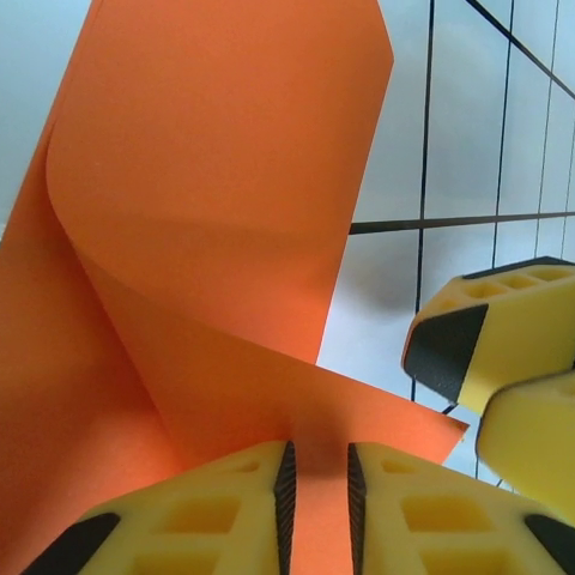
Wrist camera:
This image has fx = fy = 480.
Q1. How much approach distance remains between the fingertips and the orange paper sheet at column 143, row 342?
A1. 1.0 centimeters

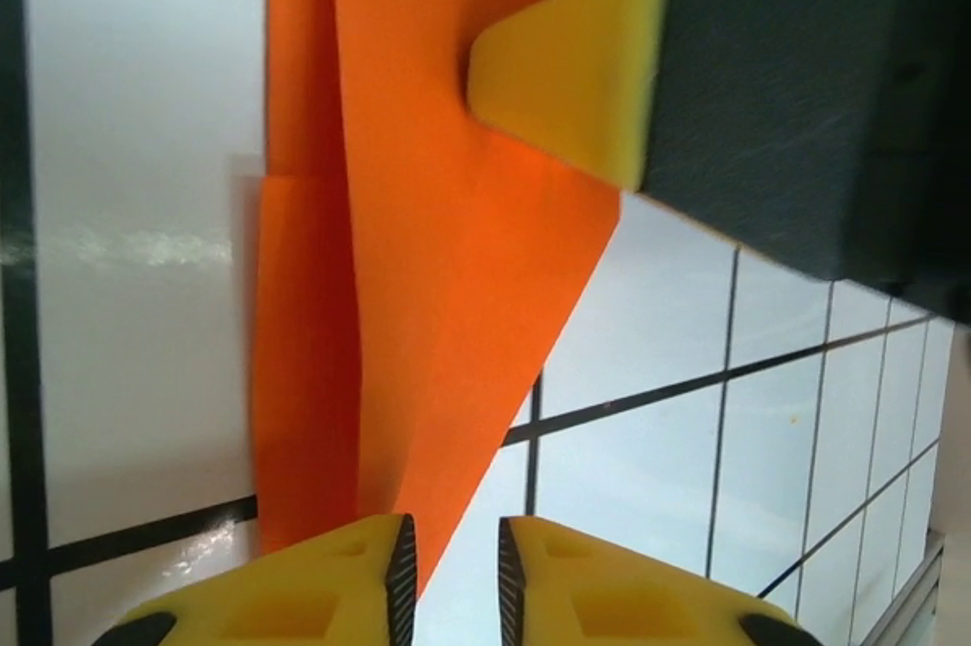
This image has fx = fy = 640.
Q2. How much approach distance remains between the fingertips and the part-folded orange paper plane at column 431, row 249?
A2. 4.3 centimeters

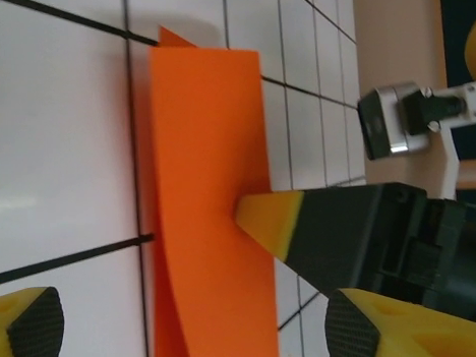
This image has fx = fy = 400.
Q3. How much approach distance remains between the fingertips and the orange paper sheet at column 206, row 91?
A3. 12.8 centimeters

